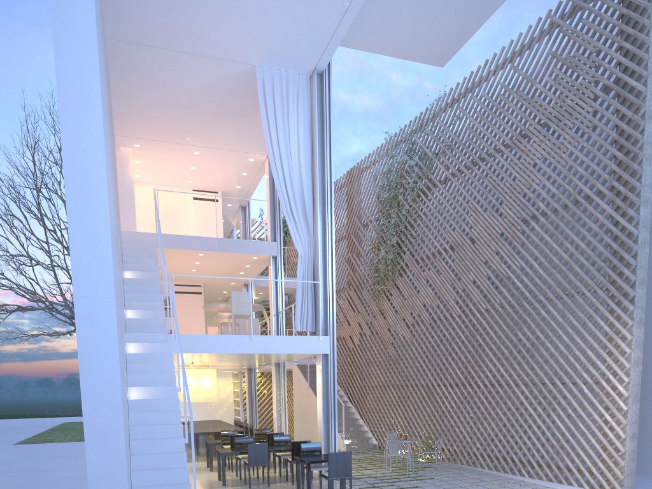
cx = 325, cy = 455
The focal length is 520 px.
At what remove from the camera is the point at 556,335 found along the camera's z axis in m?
4.77

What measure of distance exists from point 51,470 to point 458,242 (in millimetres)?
5355

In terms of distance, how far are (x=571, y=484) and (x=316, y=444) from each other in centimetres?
234

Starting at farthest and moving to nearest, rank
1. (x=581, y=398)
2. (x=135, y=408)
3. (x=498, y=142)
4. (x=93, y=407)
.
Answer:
(x=498, y=142), (x=581, y=398), (x=135, y=408), (x=93, y=407)

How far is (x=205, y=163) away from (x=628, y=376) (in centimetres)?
553

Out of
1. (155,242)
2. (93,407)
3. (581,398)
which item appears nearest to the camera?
(93,407)

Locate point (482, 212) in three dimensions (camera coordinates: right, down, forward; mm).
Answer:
(1620, -2506, 5407)

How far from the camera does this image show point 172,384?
4152 millimetres

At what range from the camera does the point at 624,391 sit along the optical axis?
4.16 m

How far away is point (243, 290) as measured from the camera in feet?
27.3

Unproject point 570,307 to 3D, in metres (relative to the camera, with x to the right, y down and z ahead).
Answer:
(2.16, -1.31, 4.63)

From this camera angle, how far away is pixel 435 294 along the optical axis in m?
6.23

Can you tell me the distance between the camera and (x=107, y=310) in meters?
2.64

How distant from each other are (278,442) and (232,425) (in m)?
2.32

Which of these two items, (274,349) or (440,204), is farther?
(440,204)

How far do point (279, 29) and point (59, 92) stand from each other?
8.33 ft

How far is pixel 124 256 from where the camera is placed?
5.68 metres

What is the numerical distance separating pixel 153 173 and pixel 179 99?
196 centimetres

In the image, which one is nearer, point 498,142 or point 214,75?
point 214,75

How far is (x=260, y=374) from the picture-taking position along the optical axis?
10477mm

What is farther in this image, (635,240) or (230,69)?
(230,69)

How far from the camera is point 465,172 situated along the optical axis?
5.60m

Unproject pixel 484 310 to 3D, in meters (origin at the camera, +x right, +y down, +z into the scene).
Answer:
(1.66, -1.52, 5.50)
